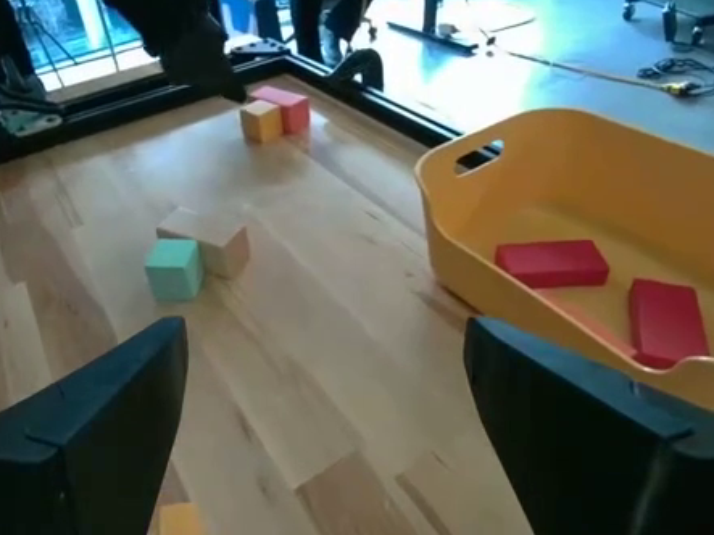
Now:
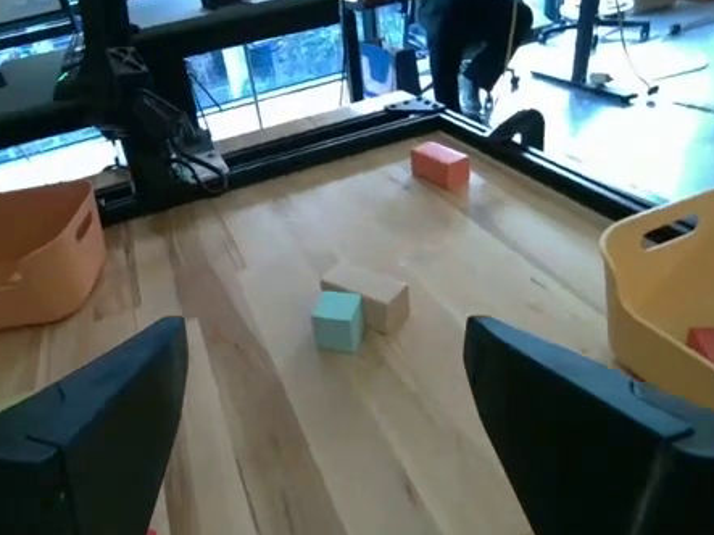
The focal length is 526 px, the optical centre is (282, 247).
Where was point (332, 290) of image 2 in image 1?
[167, 238]
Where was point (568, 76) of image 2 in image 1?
[419, 27]
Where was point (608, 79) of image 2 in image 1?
[454, 30]
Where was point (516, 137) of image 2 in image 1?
[357, 77]
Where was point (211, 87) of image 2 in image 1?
[66, 40]
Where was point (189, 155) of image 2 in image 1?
[15, 105]
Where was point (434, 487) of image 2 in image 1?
[268, 422]
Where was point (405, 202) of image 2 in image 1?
[248, 145]
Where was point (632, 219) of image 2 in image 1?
[445, 147]
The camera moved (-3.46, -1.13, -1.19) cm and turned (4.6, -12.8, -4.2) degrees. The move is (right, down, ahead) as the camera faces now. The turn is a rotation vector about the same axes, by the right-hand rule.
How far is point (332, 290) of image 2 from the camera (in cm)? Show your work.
Same point in image 1: (167, 238)
Lens distortion: small
Corrected for the turn = (167, 238) rotated by (-4.6, 12.8, 4.2) degrees = (286, 276)
Shift in x = 286 - 332 = -46 px
Pixels from centre = 286 - 282 = 4 px
Depth = (focal length × move right - pixels from centre × move ahead) / shift = (526 × (-3.46) - 4 × (-1.19)) / (-46) = (-1819.96 - (-4.76)) / (-46) = -1815.2 / (-46) = 39.5 cm
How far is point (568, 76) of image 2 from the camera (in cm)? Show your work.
Same point in image 1: (419, 27)
Lens distortion: small
Corrected for the turn = (419, 27) rotated by (-4.6, 12.8, 4.2) degrees = (564, 73)
Shift in x = 564 - 568 = -4 px, too small to triangulate
Estimated depth ≈ 310.8 cm
